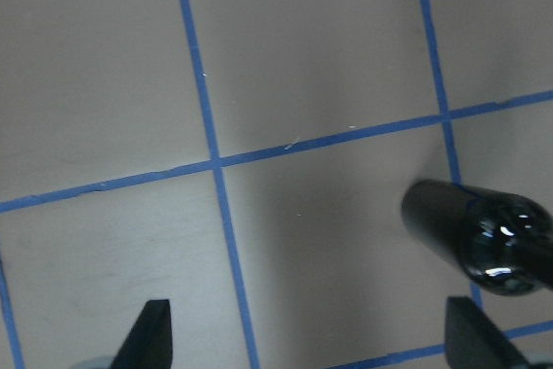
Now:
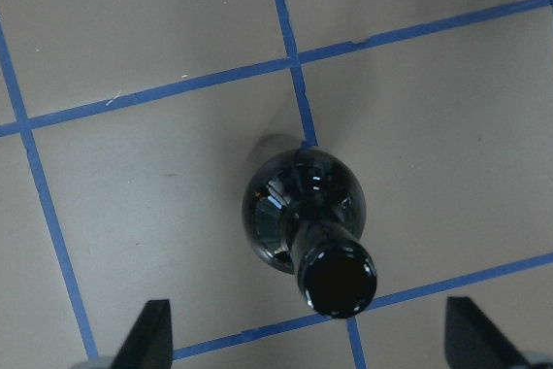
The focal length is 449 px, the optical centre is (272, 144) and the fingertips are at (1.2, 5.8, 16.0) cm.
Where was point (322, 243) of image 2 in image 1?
out of view
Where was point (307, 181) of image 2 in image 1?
[515, 219]
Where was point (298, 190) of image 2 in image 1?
[511, 228]
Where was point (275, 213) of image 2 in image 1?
[492, 245]
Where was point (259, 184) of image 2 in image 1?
[468, 223]
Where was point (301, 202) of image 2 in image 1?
[517, 236]
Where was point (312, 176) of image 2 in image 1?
[518, 214]
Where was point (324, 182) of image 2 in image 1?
[531, 218]
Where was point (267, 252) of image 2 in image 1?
[477, 271]
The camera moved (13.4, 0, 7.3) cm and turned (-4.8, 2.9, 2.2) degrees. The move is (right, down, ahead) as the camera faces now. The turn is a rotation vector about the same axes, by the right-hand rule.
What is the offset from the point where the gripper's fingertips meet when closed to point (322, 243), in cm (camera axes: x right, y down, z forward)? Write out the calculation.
Match in image 1: out of view, so can't triangulate
Depth by eye ≈ 17.5 cm
Right of the camera = (x - centre x) · depth / focal length = (322 - 272) · 17.5 / 449 = 1.9 cm
Down from the camera = (y - centre y) · depth / focal length = (243 - 144) · 17.5 / 449 = 3.9 cm
Offset = (right, down, depth) - fingertips = (1.9, 3.9, 17.5) - (1.2, 5.8, 16.0) = (0.7, -1.9, 1.5) cm
Is that point where the fingertips would close? no
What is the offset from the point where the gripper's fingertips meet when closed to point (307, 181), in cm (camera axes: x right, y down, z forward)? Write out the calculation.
Match in image 1: (515, 219)
Lens distortion: small
Without the rotation = (515, 219) rotated by (4.8, -2.9, -2.2) degrees = (486, 171)
Shift in x = 486 - 307 = 179 px
Pixels from centre = 486 - 272 = 214 px
Depth = (focal length · move right - pixels from centre · move ahead) / shift = (449 · 13.4 - 214 · 7.3) / 179 = (6016.6 - 1562.2) / 179 = 4454.4 / 179 = 24.9 cm
Right of the camera = (x - centre x) · depth / focal length = (307 - 272) · 24.9 / 449 = 1.9 cm
Down from the camera = (y - centre y) · depth / focal length = (181 - 144) · 24.9 / 449 = 2.1 cm
Offset = (right, down, depth) - fingertips = (1.9, 2.1, 24.9) - (1.2, 5.8, 16.0) = (0.7, -3.7, 8.9) cm
Is that point where the fingertips would close? no
